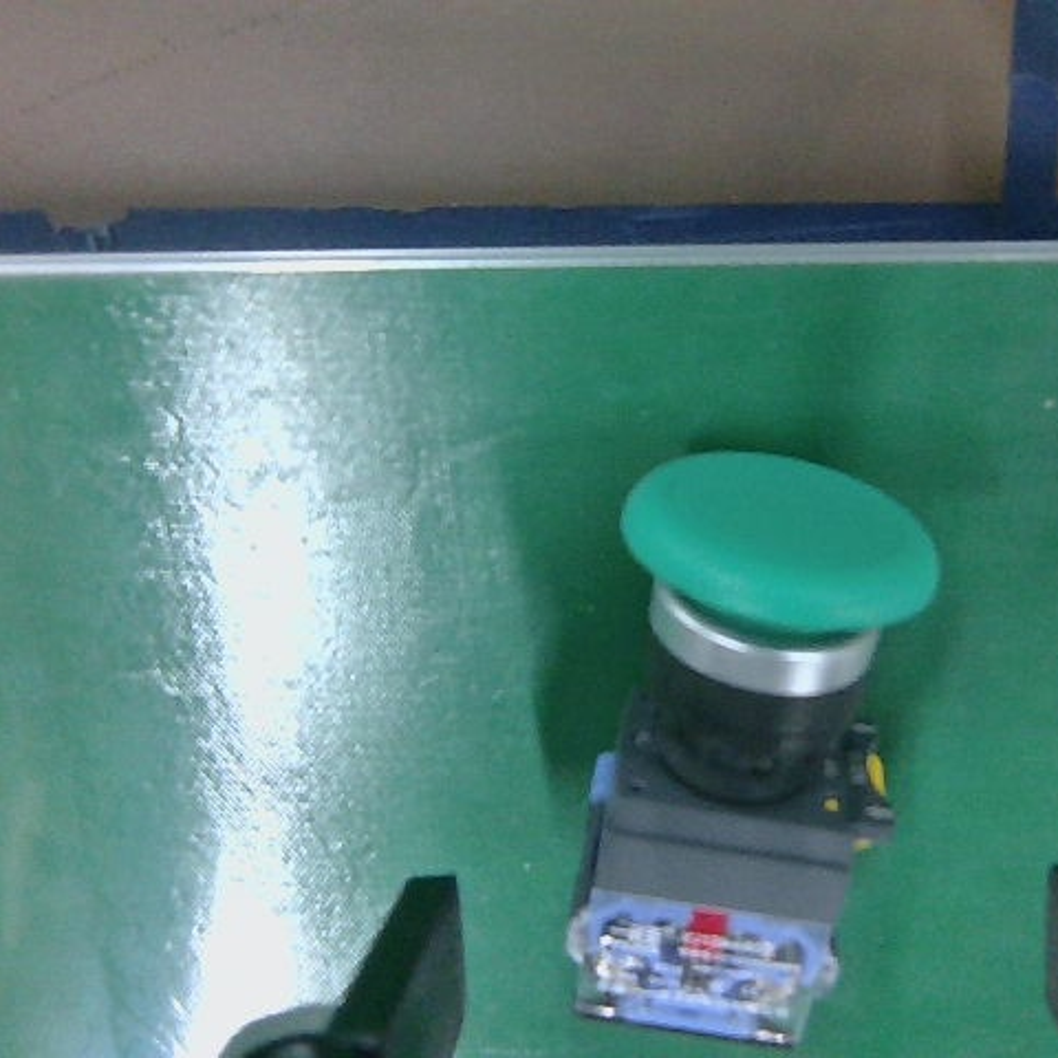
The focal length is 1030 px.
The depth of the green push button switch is 13.1 centimeters.
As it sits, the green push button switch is 2.0 centimeters tall.
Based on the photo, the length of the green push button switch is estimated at 4.2 centimeters.
